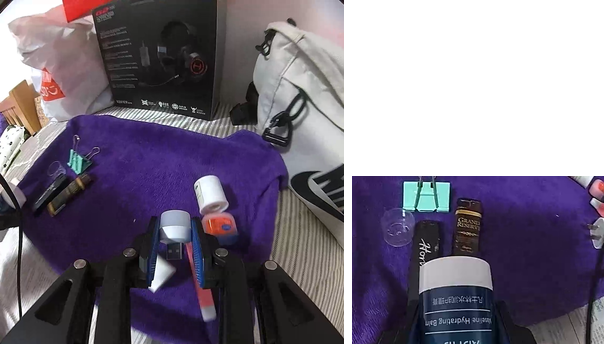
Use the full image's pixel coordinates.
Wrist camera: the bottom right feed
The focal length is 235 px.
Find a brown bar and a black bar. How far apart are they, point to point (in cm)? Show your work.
Brown bar: pixel (467, 226), depth: about 19.5 cm
Black bar: pixel (426, 245), depth: about 18.2 cm
Difference in the image plane: about 3.6 cm
Depth difference = 19.5 - 18.2 = 1.3 cm
Total distance = sqrt(difference in the image plane^2 + depth difference^2) = sqrt(3.6^2 + 1.3^2) = 3.8 cm
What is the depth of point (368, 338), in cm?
11.6
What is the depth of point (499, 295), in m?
0.178
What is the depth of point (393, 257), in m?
0.183
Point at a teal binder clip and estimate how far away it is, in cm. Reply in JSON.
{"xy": [427, 195], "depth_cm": 20.5}
